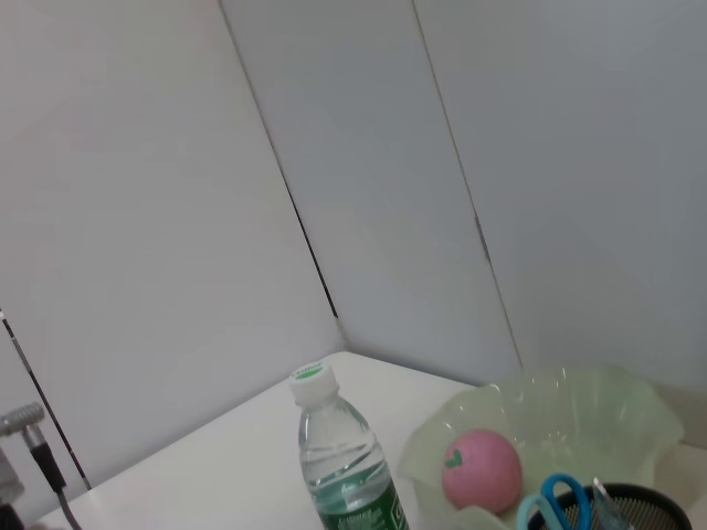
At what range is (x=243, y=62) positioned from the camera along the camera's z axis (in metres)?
0.91

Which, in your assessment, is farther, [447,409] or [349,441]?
[447,409]

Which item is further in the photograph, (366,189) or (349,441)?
(366,189)

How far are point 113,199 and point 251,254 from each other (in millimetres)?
196

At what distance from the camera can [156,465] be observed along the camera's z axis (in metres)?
0.84

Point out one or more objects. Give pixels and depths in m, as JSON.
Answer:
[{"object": "plate", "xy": [587, 413], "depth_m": 0.582}, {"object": "bottle", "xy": [337, 464], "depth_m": 0.468}]

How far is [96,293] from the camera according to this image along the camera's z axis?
0.85m

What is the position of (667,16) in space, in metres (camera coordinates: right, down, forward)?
(0.189, -0.155, 0.417)

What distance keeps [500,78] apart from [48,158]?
55.5cm

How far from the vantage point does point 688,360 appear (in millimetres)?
512

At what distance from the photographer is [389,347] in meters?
0.91

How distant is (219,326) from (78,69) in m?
0.37

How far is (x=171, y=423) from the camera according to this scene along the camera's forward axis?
0.91 metres

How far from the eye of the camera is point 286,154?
92.3cm

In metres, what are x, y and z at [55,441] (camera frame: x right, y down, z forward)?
(-0.379, 0.217, 0.839)

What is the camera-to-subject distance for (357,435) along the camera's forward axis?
1.561 ft

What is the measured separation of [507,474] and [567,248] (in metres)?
0.19

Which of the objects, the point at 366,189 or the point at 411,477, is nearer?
the point at 411,477
